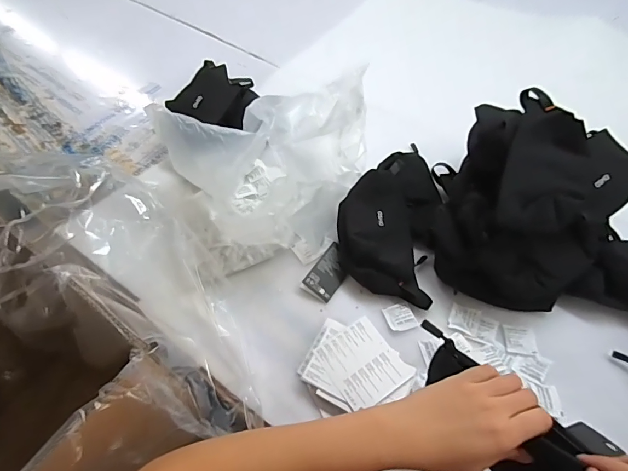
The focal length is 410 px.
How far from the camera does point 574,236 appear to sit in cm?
56.8

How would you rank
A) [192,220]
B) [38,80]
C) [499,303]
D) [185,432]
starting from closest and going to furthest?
[185,432] < [499,303] < [192,220] < [38,80]

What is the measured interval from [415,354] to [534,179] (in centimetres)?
27.3

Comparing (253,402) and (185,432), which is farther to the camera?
(253,402)

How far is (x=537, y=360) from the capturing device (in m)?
0.556

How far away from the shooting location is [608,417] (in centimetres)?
51.4

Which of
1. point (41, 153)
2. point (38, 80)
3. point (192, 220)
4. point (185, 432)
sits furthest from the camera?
point (38, 80)

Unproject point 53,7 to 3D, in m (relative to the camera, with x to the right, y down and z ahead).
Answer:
(-0.815, -0.712, 1.250)

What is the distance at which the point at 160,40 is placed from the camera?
4.251 feet

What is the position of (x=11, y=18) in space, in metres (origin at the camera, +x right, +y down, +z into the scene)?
(-0.941, -0.674, 1.238)

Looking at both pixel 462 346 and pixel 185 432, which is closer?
pixel 185 432

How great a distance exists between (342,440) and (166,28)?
4.429 feet

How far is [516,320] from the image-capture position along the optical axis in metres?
0.588

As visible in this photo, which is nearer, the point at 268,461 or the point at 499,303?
the point at 268,461

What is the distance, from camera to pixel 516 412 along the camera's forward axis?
350 mm

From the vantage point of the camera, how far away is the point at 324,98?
61.5 centimetres

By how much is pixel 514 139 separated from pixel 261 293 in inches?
16.22

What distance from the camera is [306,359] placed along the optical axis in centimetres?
55.2

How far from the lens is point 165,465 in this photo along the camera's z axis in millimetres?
328

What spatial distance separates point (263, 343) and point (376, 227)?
0.240 m

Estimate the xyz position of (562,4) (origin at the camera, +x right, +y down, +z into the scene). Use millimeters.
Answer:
(592, -554, 1004)

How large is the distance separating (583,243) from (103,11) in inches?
55.59

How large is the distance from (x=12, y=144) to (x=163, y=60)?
1.991 feet
